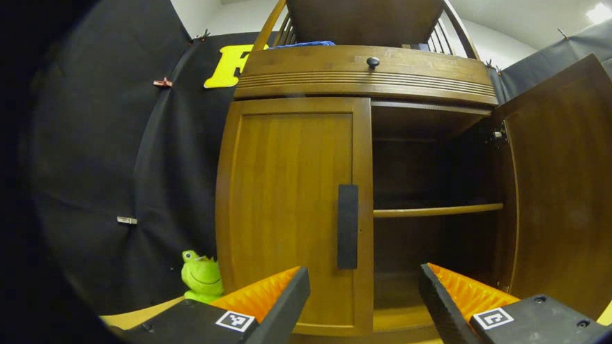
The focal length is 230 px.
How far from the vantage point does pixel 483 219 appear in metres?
0.36

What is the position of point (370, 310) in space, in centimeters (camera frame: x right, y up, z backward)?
(9.7, -28.6, -31.8)

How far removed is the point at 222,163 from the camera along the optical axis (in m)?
0.40

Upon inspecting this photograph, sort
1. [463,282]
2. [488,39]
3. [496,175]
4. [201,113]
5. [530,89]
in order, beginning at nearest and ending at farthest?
[463,282], [530,89], [496,175], [201,113], [488,39]

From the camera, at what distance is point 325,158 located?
1.217 ft

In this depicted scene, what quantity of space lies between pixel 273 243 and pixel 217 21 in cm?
169.0

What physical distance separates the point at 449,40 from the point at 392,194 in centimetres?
65.7

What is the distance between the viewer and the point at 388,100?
38.3 centimetres

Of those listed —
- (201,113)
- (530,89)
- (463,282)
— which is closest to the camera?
(463,282)

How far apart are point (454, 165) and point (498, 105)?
275 mm

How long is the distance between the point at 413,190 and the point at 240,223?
0.60m

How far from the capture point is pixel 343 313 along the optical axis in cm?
33.1

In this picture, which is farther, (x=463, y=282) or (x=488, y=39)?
(x=488, y=39)

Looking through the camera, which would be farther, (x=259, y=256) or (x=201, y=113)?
(x=201, y=113)

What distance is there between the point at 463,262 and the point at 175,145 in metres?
1.17

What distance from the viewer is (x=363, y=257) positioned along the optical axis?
0.33m

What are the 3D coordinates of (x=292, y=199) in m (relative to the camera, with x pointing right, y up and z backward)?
(-0.024, -0.052, -0.370)

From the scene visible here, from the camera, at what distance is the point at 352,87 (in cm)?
38.4

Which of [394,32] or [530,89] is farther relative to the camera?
[394,32]

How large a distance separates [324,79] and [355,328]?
1.823 feet

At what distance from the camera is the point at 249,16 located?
46.35 inches

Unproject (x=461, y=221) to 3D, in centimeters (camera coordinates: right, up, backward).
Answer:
(40.5, -15.9, -47.4)

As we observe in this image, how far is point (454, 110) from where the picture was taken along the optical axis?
354mm
